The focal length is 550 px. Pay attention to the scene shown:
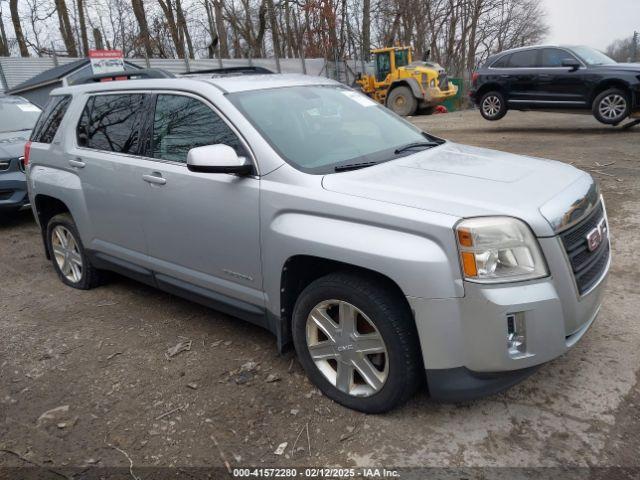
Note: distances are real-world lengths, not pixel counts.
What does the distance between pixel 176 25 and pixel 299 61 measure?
928cm

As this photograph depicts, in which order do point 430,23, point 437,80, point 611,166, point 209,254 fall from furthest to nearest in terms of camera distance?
point 430,23, point 437,80, point 611,166, point 209,254

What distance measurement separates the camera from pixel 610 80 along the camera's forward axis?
11547mm

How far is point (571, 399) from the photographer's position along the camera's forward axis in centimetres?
285

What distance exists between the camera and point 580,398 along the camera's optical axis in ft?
9.35

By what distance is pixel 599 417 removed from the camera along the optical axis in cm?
270

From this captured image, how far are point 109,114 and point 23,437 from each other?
2361 millimetres

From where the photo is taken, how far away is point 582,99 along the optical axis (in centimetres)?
1207

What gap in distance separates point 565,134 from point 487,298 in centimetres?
1176

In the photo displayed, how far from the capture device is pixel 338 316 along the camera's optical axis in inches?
111

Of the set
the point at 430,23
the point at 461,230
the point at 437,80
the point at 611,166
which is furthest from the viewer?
the point at 430,23

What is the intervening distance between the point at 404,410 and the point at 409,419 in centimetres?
7

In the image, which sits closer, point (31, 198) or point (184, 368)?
point (184, 368)

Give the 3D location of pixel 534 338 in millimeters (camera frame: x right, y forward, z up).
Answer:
(940, 2391, -432)

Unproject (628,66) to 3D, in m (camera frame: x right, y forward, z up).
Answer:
(6.49, 11.47, 3.65)

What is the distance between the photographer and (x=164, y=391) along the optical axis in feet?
10.4

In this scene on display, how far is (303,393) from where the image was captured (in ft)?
10.0

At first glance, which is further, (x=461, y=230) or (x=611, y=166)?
(x=611, y=166)

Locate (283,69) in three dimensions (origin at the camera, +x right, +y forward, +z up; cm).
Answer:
(-185, 2758, 862)

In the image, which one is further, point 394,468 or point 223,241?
point 223,241

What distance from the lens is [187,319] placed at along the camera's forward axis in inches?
161

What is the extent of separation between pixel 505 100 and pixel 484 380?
12.5 metres

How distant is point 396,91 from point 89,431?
19276mm
